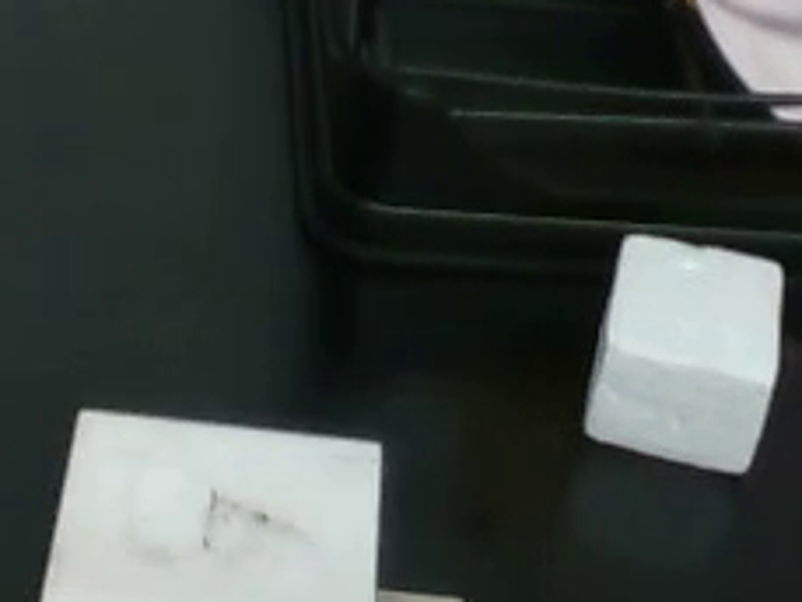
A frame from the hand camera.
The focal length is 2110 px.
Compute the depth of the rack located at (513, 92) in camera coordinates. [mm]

about 486 mm

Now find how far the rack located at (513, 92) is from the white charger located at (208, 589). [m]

about 0.176 m

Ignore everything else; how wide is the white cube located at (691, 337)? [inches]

about 1.4 in

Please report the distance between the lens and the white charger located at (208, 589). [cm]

about 34.1 cm

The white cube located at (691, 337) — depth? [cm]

about 41.7 cm

